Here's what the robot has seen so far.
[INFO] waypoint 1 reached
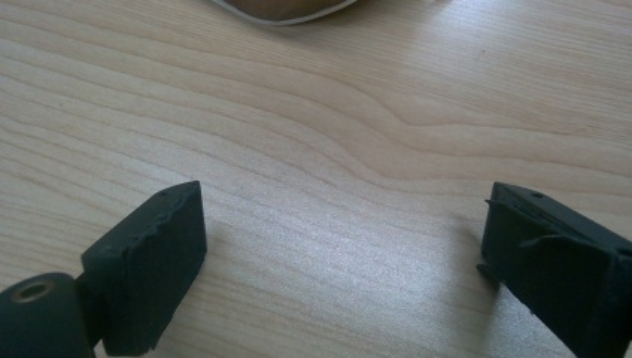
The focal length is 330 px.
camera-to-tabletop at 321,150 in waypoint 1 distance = 13 cm
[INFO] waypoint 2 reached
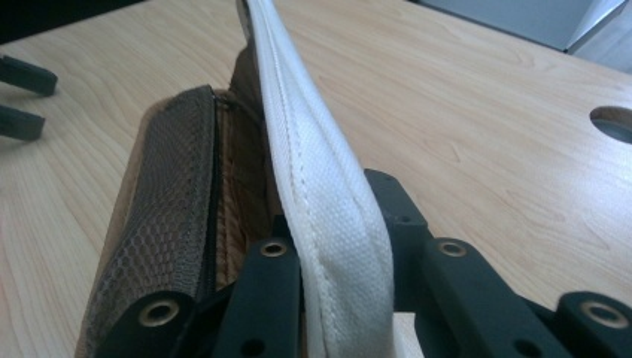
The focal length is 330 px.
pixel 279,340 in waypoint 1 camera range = 11 cm
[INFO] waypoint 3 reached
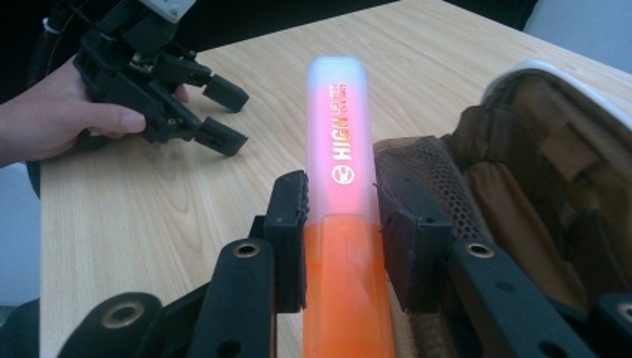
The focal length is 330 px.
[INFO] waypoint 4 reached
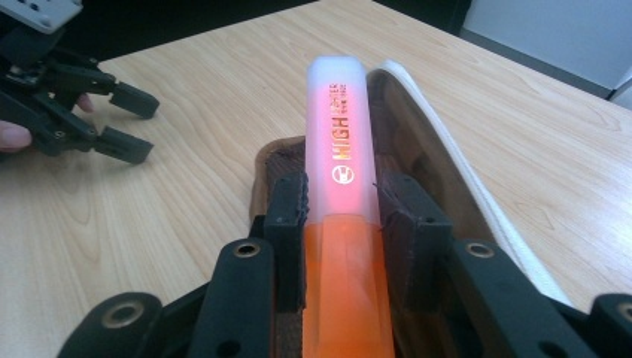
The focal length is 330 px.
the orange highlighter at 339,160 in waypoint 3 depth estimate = 11 cm
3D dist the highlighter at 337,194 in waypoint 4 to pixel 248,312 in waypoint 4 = 5 cm
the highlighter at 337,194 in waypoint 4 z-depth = 10 cm
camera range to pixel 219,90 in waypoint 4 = 37 cm
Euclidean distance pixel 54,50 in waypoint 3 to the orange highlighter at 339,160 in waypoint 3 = 28 cm
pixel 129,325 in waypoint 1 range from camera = 6 cm
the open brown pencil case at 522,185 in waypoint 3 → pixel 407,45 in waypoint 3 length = 29 cm
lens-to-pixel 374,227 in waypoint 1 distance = 12 cm
